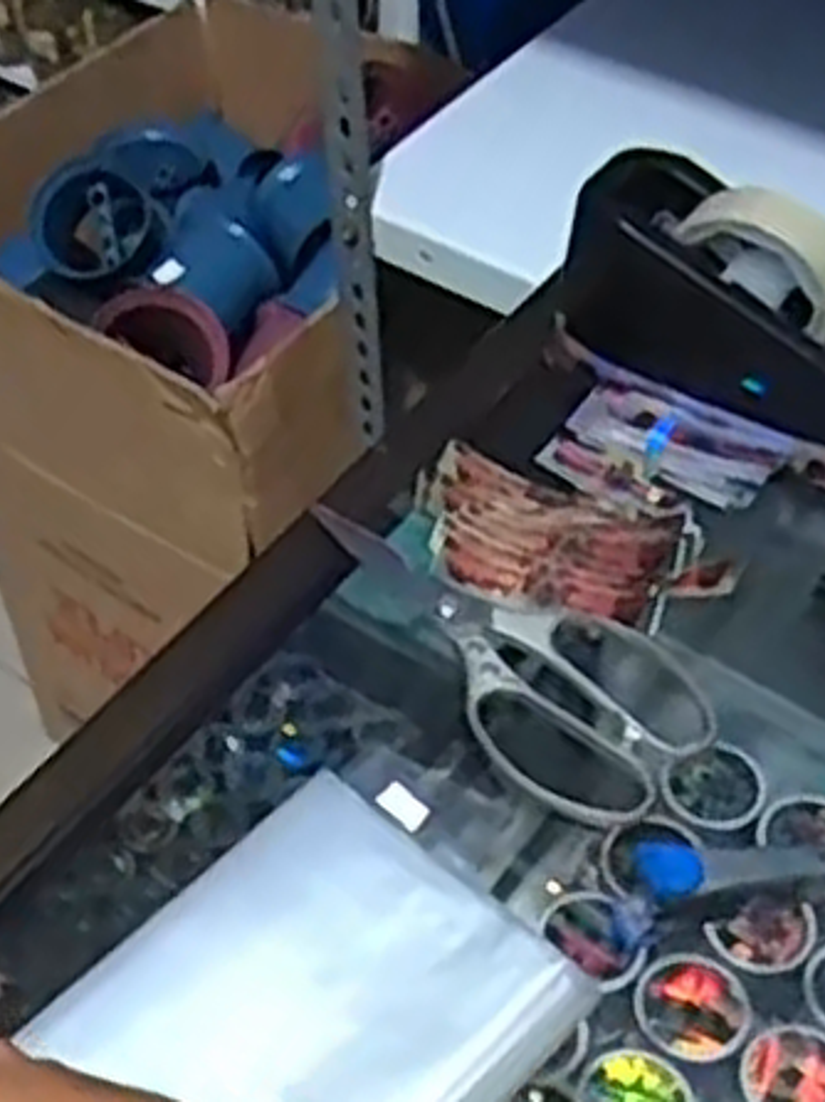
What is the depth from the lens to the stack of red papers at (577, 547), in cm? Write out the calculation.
Opposite edges: (417, 496), (732, 591)
Physical size across the view ≈ 14.5 cm
Size in the image = √((732 − 417)² + (591 − 496)²) = 329 px
Focal length ≈ 1570 px
Depth = focal length × physical size ÷ size in the image = 1570 × 14.5 ÷ 329 = 69.2 cm
